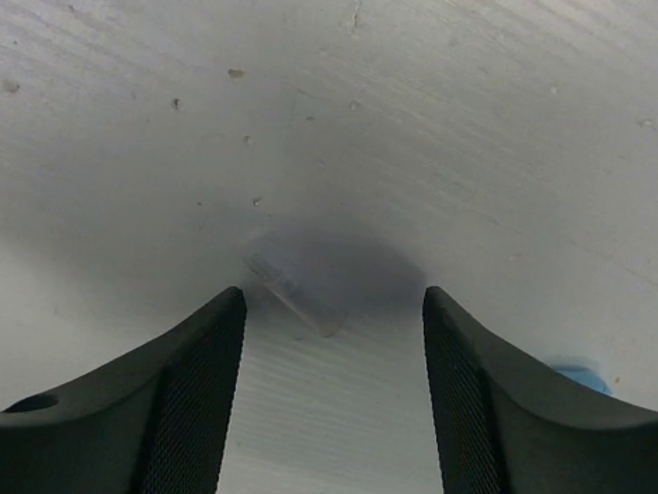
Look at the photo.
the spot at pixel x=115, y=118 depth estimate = 12.9 cm
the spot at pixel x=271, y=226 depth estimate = 14.3 cm
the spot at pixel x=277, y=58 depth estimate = 12.4 cm
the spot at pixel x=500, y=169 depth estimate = 13.7 cm
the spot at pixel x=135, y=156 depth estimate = 13.3 cm
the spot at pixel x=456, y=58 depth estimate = 12.5 cm
